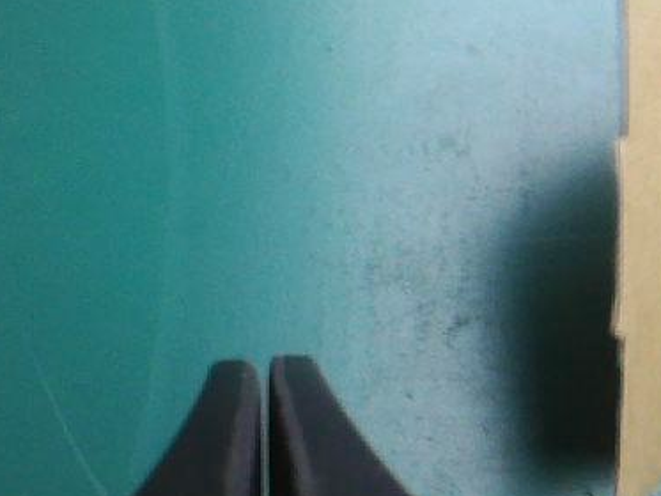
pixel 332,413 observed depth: 101mm
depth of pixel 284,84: 367mm
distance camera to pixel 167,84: 363mm
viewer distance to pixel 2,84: 359mm
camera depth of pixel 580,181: 367mm
